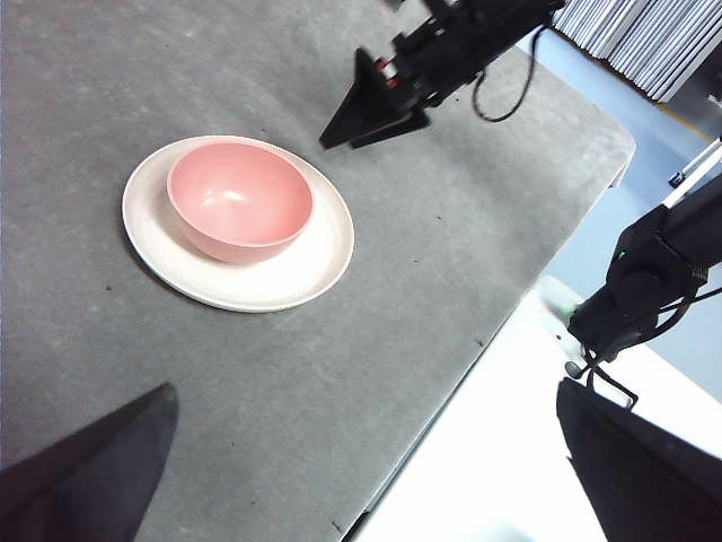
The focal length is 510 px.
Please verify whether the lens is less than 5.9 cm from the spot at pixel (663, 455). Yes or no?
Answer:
No.
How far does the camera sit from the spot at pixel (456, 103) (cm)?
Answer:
Approx. 75.2 cm.
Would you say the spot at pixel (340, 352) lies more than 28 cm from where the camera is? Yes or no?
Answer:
Yes.
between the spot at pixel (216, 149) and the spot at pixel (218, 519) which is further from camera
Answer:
The spot at pixel (216, 149).
